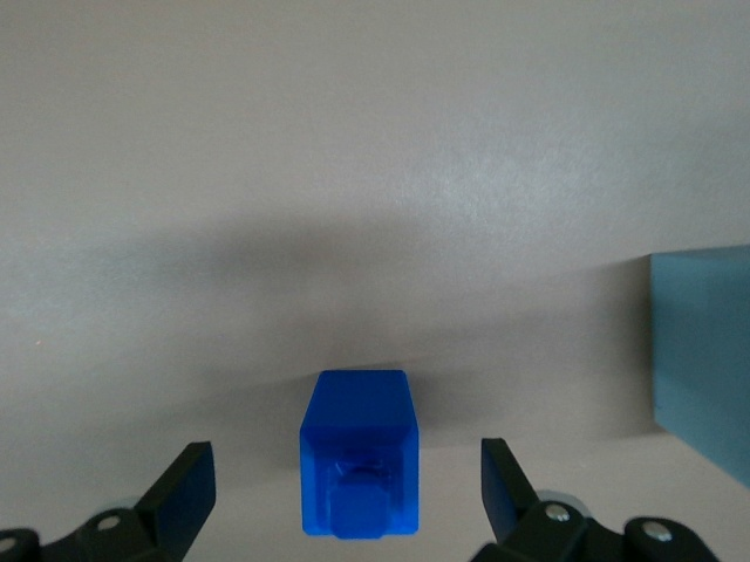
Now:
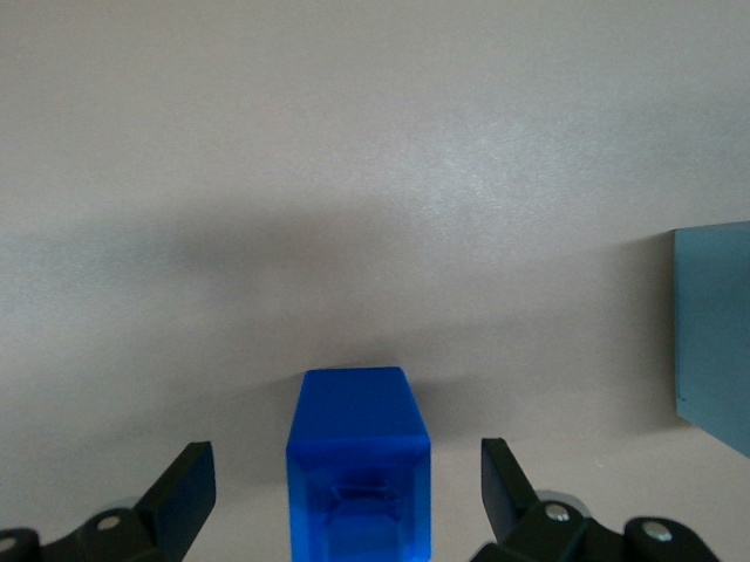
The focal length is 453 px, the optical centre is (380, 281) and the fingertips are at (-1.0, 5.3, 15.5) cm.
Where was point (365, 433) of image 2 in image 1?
[366, 421]
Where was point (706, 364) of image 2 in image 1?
[679, 378]
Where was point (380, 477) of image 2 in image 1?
[376, 457]
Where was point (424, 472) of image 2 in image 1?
[413, 454]
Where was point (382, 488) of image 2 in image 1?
[377, 466]
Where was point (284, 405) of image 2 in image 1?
[301, 400]
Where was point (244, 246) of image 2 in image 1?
[270, 261]
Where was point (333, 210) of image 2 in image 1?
[346, 231]
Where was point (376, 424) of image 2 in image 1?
[376, 414]
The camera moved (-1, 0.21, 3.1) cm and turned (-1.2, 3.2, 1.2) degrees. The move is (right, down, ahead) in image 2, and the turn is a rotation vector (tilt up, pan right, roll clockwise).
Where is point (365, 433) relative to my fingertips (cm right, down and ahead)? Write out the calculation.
Match in image 1: (366, 421)
Lens distortion: small, but the shift is too small to rely on once the turn is undone
Depth ≈ 14.3 cm
Right of the camera = (x - centre x) · depth / focal length = (365 - 380) · 14.3 / 453 = -0.5 cm
Down from the camera = (y - centre y) · depth / focal length = (433 - 281) · 14.3 / 453 = 4.8 cm
Offset = (right, down, depth) - fingertips = (-0.5, 4.8, 14.3) - (-1.0, 5.3, 15.5) = (0.5, -0.5, -1.2) cm
Would the fingertips close on that exact spot? yes
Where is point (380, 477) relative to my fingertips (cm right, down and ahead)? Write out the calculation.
Match in image 1: (376, 457)
Lens distortion: small
With the camera's turn undone = (376, 457) rotated by (1.2, -3.2, -1.2) degrees = (354, 447)
Shift in y = 447 - 477 = -30 px
Pixels from centre = 447 - 281 = 166 px
Depth = (focal length · move down - pixels from centre · move ahead) / shift = (453 · 0.21 - 166 · 3.1) / (-30) = (95.13 - 514.6) / (-30) = -419.47 / (-30) = 14.0 cm
Right of the camera = (x - centre x) · depth / focal length = (380 - 380) · 14.0 / 453 = 0.0 cm
Down from the camera = (y - centre y) · depth / focal length = (477 - 281) · 14.0 / 453 = 6.1 cm
Offset = (right, down, depth) - fingertips = (0.0, 6.1, 14.0) - (-1.0, 5.3, 15.5) = (1.0, 0.8, -1.5) cm
Would the fingertips close on that exact spot? yes
